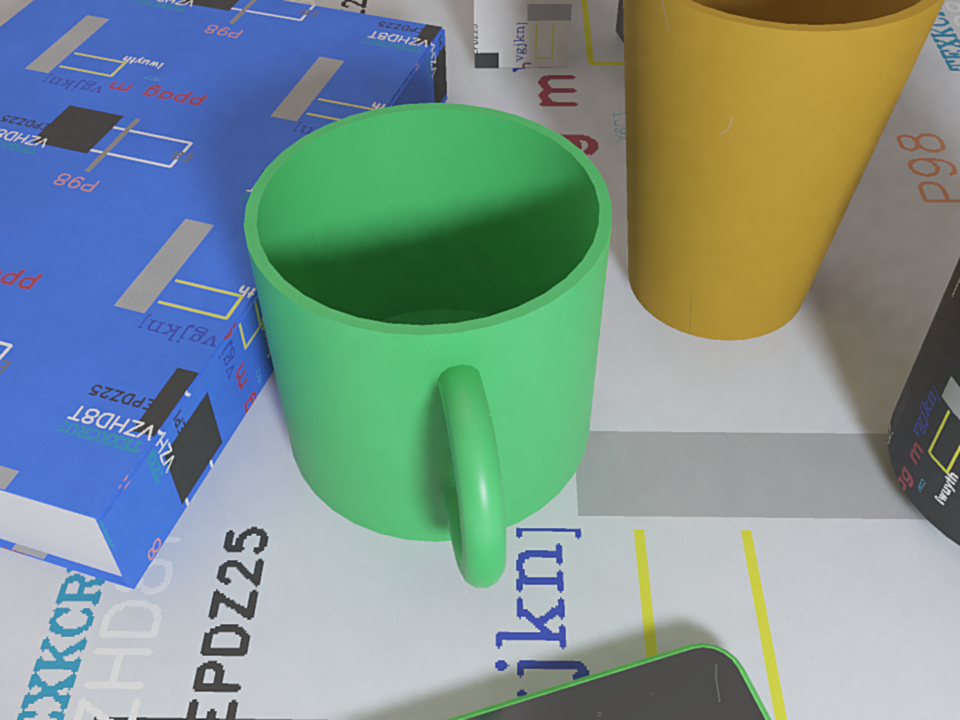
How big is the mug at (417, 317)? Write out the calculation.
Real size ≈ 11.8 cm
Edge pixels: (394, 536), (441, 103)
Apparent size = sqrt((441 - 394)^2 + (536 - 103)^2) = 436 px
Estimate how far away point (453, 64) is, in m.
0.449
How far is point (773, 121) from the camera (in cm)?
26.5
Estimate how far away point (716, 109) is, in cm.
26.7
